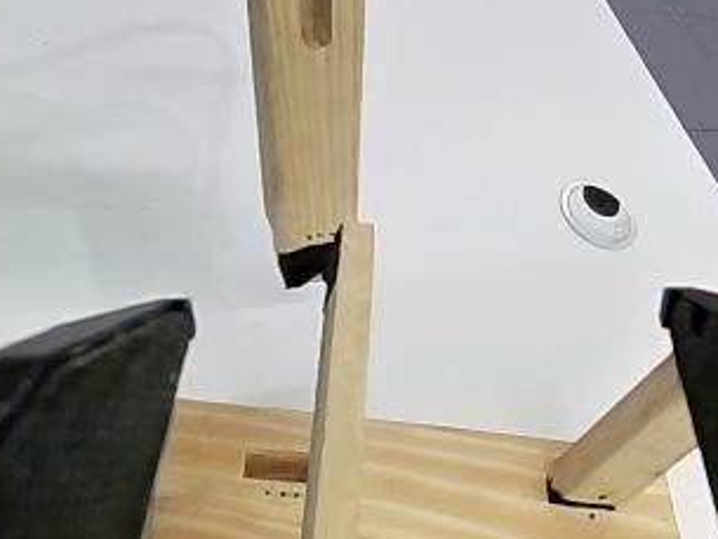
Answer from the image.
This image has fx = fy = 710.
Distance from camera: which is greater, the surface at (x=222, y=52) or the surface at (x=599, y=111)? The surface at (x=599, y=111).
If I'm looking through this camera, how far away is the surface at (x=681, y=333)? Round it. About 0.09 m.
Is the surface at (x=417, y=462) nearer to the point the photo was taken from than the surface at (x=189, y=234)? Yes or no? Yes.
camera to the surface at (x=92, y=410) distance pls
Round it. About 0.08 m.
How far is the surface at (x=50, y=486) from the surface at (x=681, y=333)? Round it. About 0.08 m.
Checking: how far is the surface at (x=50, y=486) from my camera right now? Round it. About 0.07 m.
